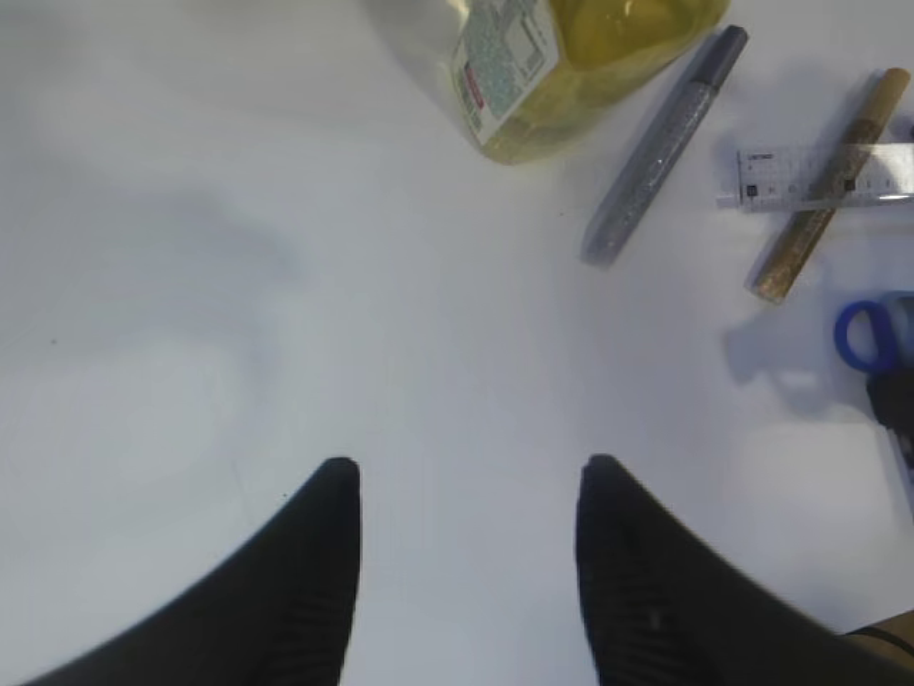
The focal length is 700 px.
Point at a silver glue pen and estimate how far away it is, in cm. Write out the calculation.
Location: (666, 145)
Opposite edges: (644, 133), (680, 155)
Span in the image = sqrt((680 - 644)^2 + (155 - 133)^2) = 42 px
Real span: about 2.0 cm
Depth = focal length * real span / span in the image = 700 * 2.0 / 42 = 33.3 cm
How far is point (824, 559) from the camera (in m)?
0.34
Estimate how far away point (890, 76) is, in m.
0.35
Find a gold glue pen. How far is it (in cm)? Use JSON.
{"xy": [800, 242], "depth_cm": 34.0}
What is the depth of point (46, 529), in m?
0.29
